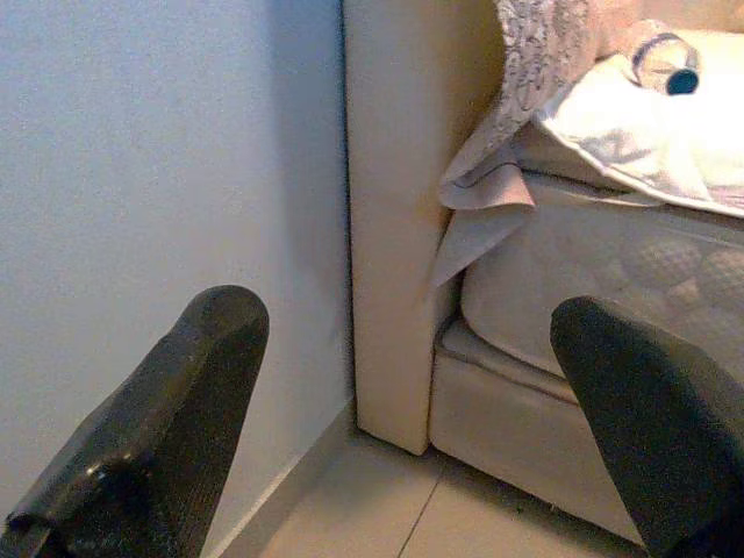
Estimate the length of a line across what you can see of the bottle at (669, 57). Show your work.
Physical span ≈ 8.1 cm
Edges: (627, 57), (698, 57)
Apparent span = 698 - 627 = 71 px
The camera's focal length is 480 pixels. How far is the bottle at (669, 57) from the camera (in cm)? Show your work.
Depth = focal length · physical span / apparent span = 480 · 8.1 / 71 = 54.8 cm
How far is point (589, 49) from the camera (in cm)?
55.8
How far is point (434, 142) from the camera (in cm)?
50.7
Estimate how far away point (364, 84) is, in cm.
51.5
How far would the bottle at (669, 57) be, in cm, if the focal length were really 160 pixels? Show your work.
Depth = focal length · physical span / apparent span = 160 · 8.1 / 71 = 18.3 cm
